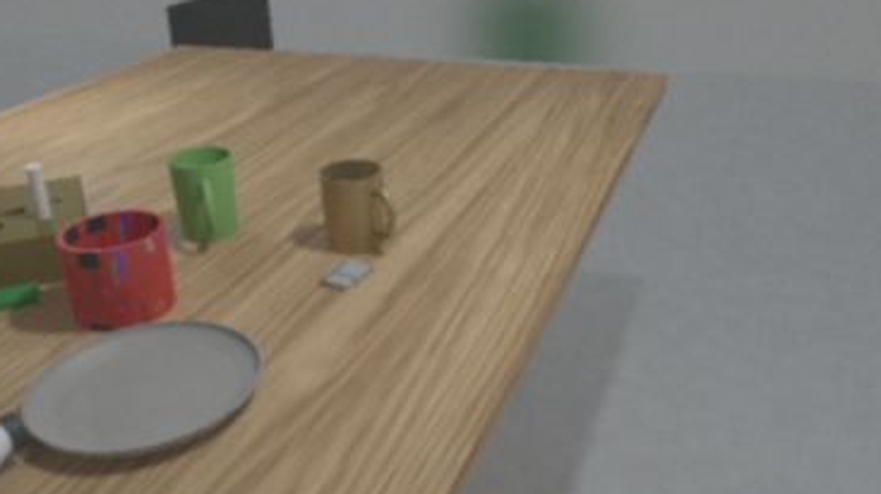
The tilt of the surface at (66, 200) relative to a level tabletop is 0°.
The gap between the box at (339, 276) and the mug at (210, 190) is 14.8 centimetres.
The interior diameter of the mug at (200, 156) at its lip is 6.8 centimetres.
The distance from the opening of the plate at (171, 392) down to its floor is 1.5 centimetres.
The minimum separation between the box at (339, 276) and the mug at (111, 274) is 14.4 centimetres.
